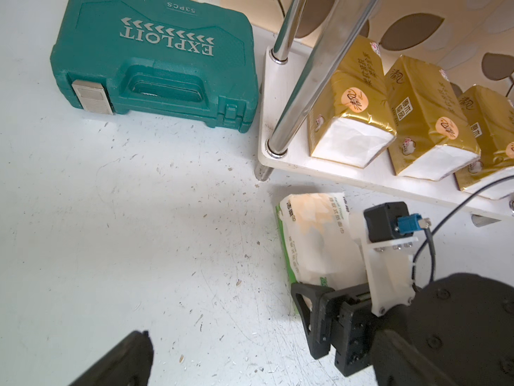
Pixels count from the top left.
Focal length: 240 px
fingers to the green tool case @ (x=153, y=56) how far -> ~34.1 centimeters
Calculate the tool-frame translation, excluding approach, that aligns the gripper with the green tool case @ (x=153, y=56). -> 14.0 centimeters to the left, then 11.7 centimeters up
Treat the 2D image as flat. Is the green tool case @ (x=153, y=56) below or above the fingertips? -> above
